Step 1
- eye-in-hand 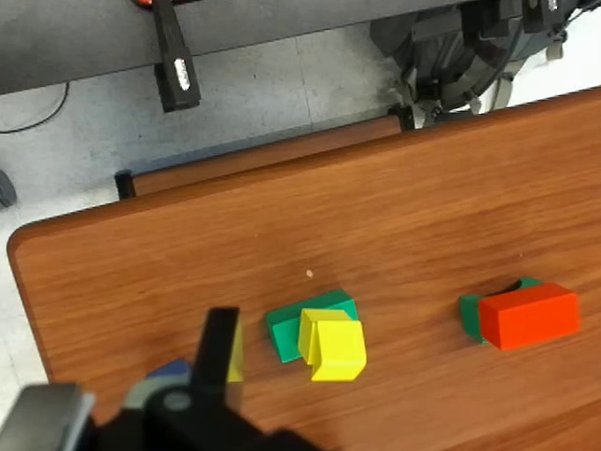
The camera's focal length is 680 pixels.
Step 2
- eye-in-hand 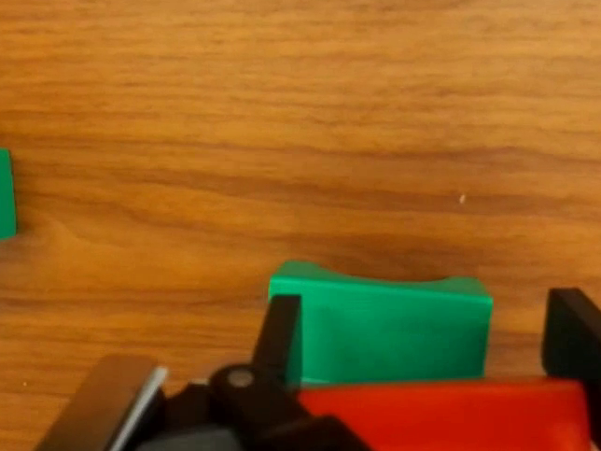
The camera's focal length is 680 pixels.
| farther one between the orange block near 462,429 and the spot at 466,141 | The spot at 466,141 |
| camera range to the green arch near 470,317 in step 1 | 21 in |
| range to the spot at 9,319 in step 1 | 48 in |
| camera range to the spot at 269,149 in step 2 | 9 in |
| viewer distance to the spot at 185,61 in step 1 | 18 in |
